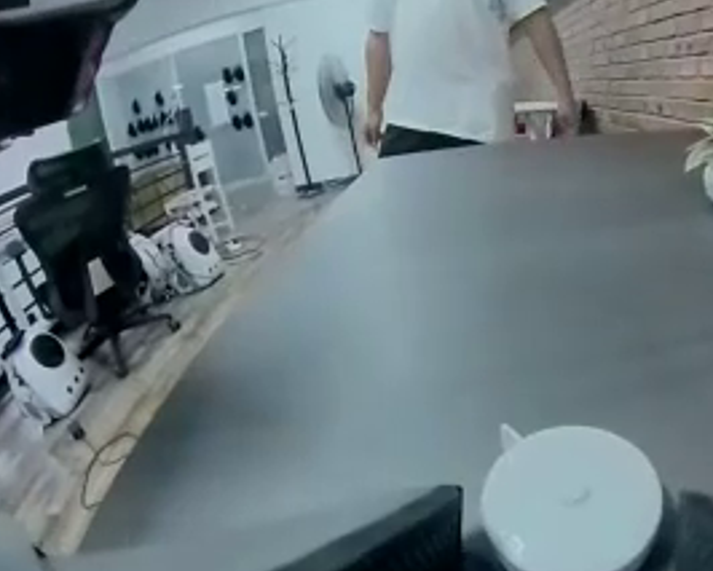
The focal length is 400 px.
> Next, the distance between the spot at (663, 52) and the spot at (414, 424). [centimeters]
Roughly 128 cm.
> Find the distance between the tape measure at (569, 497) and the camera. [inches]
Roughly 3 in.
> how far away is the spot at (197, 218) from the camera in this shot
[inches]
Roughly 133 in.
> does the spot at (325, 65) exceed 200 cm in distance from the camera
Yes.
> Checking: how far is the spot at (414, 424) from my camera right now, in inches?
Roughly 6 in.
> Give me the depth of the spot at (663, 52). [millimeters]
Roughly 836 mm.
